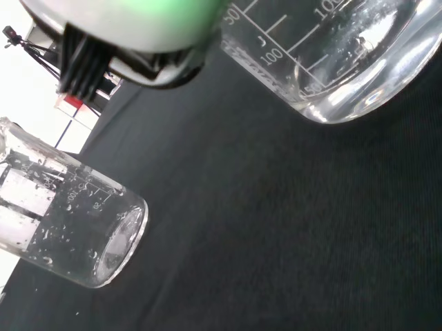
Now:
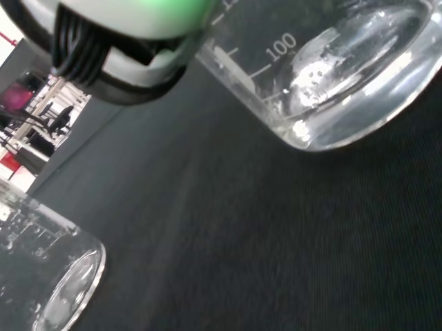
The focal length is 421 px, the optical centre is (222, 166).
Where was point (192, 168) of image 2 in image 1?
[216, 138]
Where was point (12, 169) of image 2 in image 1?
[75, 106]
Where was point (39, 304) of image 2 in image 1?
[95, 252]
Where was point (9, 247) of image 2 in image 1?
[68, 209]
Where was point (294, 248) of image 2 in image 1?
[280, 227]
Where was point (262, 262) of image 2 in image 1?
[257, 235]
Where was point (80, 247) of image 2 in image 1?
[127, 204]
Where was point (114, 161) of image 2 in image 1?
[157, 118]
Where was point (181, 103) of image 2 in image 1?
[213, 65]
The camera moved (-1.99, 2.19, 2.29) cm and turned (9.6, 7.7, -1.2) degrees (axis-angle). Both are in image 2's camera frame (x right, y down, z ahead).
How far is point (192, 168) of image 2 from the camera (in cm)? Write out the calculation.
Match in image 1: (216, 138)
Lens distortion: small
With the camera's turn undone = (216, 138) rotated by (-9.6, -7.7, 1.2) degrees = (159, 208)
Disparity in y = 208 − 168 = 40 px
Pixels from centre = 208 − 166 = 42 px
Depth = (focal length × move down − pixels from centre × move ahead) / disparity = (421 × 2.19 − 42 × 2.29) / 40 = (921.99 − 96.18) / 40 = 825.81 / 40 = 20.6 cm
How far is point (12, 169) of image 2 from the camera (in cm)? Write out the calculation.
Match in image 1: (75, 106)
Lens distortion: small
With the camera's turn undone = (75, 106) rotated by (-9.6, -7.7, 1.2) degrees = (11, 172)
Disparity in y = 172 − 169 = 3 px, too small to triangulate
Estimated depth ≈ 276.2 cm
